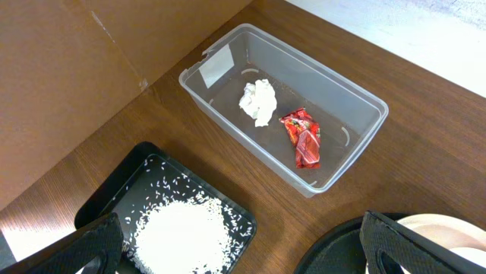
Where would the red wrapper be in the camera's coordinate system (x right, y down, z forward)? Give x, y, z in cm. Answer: [10.1, -2.7, 45.4]
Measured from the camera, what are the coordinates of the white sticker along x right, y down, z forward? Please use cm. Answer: [-4.9, -15.0, 50.1]
